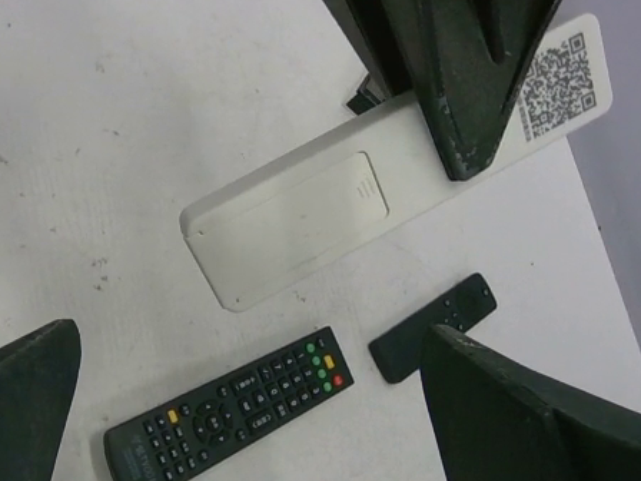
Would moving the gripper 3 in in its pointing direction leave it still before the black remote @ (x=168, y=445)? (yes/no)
no
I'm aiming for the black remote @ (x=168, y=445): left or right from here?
left
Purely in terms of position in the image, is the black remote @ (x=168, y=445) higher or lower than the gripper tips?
lower
